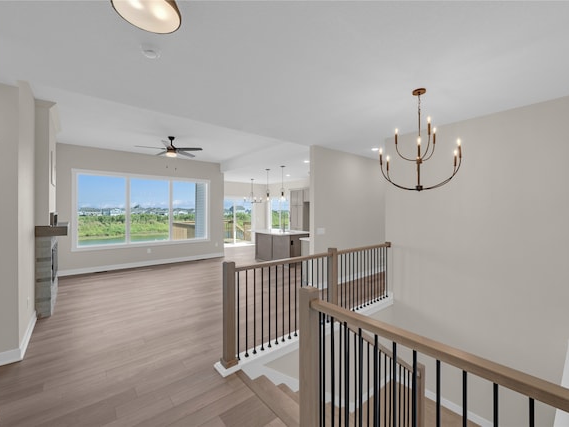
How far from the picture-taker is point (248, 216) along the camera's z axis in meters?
12.4

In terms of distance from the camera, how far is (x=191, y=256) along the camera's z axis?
7429 millimetres

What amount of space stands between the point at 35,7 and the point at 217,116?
6.05 feet

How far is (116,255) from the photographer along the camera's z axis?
20.7 ft

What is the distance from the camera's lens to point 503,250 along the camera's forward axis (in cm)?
321

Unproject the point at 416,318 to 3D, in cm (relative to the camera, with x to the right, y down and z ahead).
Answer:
(204, 162, 404)

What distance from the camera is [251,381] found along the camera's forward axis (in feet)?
7.64

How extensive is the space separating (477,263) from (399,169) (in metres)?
1.78

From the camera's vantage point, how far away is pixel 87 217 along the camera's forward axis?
6103mm

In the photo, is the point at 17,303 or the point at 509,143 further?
the point at 509,143

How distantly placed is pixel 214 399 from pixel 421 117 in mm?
3747

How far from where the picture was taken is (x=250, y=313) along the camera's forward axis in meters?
3.82

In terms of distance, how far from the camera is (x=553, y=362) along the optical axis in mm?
2867

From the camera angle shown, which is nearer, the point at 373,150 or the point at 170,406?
the point at 170,406

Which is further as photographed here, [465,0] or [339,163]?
[339,163]

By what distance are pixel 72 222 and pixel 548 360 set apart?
8.16 m

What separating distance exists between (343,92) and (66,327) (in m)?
4.21

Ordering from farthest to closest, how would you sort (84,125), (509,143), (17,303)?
(84,125) > (509,143) > (17,303)

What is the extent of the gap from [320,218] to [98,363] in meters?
3.68

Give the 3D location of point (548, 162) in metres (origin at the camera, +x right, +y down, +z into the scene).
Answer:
(2.95, -0.57, 2.89)

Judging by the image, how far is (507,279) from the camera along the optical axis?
10.4 feet

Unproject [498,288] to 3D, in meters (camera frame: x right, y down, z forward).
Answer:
(2.67, 0.94, 3.25)

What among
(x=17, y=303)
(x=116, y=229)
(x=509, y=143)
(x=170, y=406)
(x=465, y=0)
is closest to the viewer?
(x=465, y=0)
